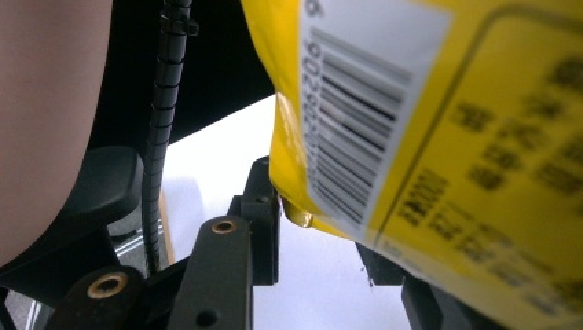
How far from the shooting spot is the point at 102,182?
0.750 ft

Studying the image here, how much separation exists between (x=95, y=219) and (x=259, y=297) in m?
0.130

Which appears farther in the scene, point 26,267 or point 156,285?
point 26,267

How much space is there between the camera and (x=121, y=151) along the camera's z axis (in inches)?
10.13

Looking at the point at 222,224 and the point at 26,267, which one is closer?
the point at 222,224

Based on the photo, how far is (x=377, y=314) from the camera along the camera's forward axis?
178mm

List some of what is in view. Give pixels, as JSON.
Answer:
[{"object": "yellow pouch", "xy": [442, 138]}, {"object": "white barcode panel", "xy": [365, 112]}, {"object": "ribbed black cable", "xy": [161, 131]}]

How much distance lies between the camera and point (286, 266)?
21.6cm

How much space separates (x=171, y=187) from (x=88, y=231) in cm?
9.9

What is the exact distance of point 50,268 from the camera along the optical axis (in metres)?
0.235

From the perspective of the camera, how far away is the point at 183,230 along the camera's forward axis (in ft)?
0.874

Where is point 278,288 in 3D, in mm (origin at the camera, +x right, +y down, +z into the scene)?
(-9, 86, 207)

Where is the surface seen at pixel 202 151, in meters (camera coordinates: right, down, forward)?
(-0.100, -0.014, 0.338)

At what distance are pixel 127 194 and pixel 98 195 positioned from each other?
19 mm

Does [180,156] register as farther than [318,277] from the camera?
Yes

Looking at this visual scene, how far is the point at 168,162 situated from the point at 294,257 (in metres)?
0.200

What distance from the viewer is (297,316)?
19.0 centimetres

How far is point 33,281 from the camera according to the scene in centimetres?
23.7
